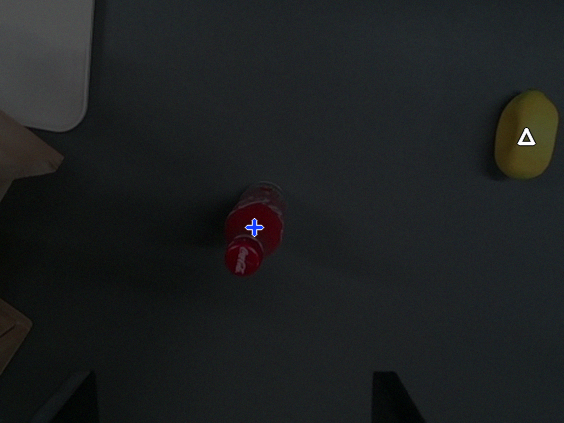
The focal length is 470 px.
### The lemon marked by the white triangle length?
approximately 87 mm

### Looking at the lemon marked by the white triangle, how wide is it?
approximately 58 mm

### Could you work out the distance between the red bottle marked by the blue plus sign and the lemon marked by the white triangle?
approximately 275 mm

